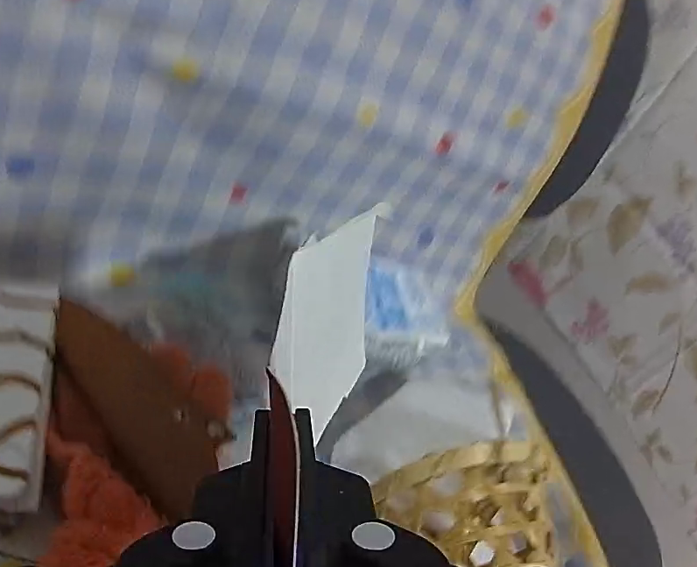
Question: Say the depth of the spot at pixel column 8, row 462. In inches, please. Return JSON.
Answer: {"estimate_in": 6.0}

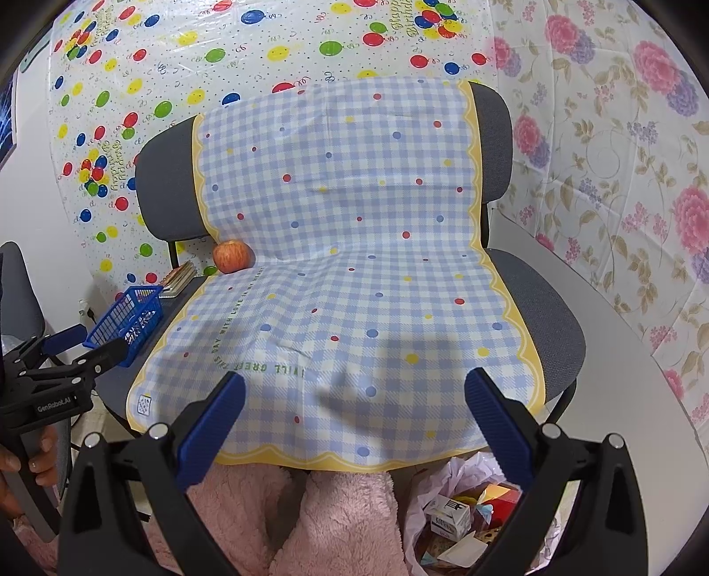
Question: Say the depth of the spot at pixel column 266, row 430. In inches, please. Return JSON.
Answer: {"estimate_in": 11.7}

